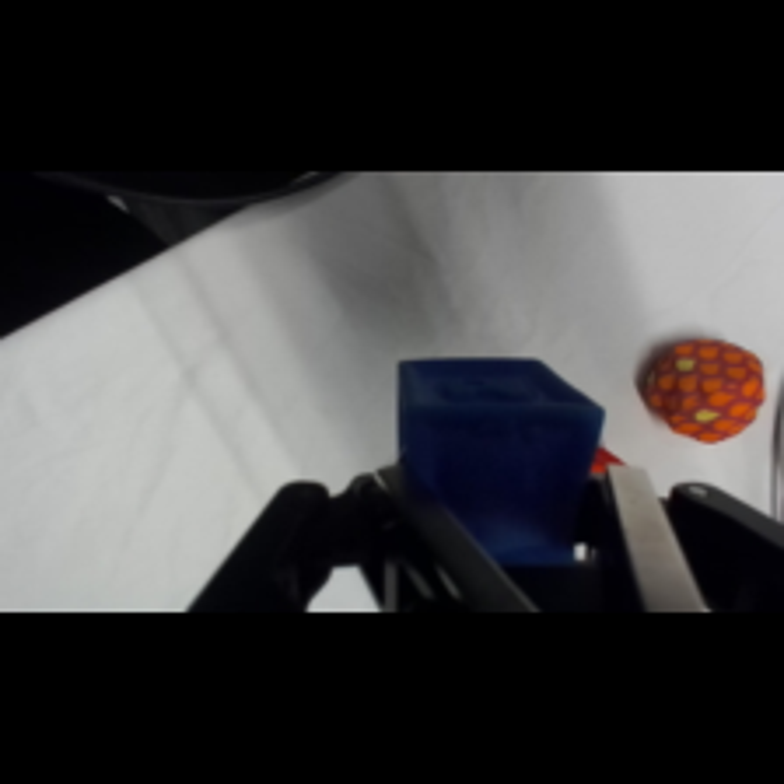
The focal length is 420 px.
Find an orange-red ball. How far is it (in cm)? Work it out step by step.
Pixel: (701, 386)
Edges: (683, 432), (717, 340)
Size in the image = sqrt((717 - 683)^2 + (432 - 340)^2) = 98 px
True size ≈ 6.7 cm
Depth = focal length * true size / size in the image = 420 * 6.7 / 98 = 28.7 cm
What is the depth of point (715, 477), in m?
0.344
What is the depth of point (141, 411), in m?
0.330
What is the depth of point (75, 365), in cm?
32.2
